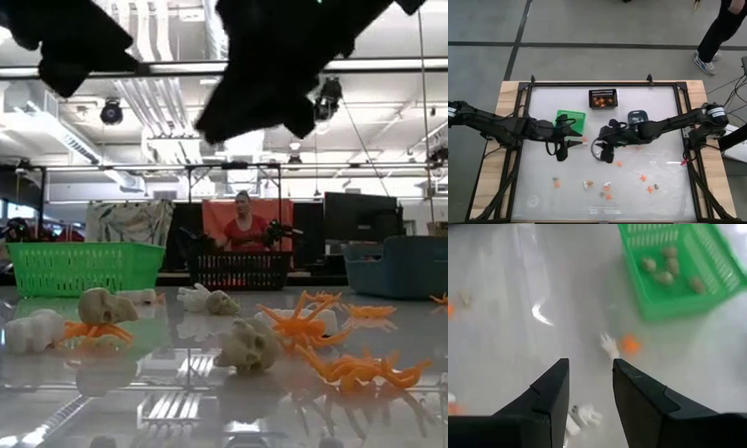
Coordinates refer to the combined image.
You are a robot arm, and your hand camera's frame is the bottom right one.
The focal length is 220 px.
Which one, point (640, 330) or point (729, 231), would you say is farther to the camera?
point (729, 231)

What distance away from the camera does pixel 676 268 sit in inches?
12.17

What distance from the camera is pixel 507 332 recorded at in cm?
27.9

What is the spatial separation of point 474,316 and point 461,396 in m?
0.111

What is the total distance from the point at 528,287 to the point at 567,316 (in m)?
0.080

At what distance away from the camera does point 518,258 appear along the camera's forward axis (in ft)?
1.115

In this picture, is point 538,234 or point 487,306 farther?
point 538,234

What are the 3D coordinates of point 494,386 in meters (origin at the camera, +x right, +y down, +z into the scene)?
(-0.120, 0.060, 0.248)

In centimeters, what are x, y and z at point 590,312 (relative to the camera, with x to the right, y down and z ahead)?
(-1.0, -3.2, 29.2)

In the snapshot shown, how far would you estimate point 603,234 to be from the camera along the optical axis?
358 millimetres

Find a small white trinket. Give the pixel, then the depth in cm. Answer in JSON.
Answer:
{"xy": [586, 413], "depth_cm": 22.4}

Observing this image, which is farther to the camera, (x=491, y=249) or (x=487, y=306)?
(x=491, y=249)

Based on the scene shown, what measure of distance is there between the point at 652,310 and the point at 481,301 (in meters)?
0.237

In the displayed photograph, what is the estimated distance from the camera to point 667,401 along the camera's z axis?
6.9 cm

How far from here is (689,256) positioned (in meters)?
0.318

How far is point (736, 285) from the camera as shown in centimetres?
25.2

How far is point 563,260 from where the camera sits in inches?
13.20

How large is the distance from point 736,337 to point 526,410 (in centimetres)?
28.1
